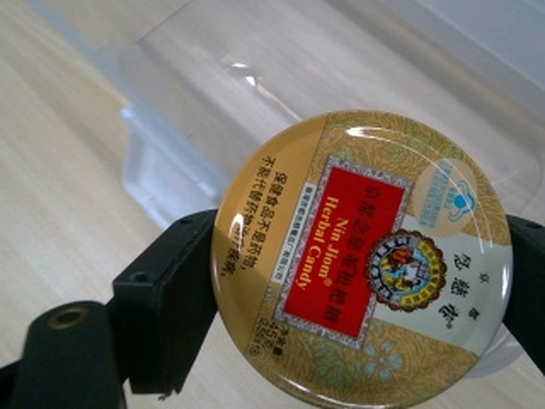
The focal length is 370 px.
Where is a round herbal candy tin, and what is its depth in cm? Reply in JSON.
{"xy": [363, 251], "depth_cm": 7.3}
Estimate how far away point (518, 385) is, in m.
0.226
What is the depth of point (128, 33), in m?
0.300
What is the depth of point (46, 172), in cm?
26.4
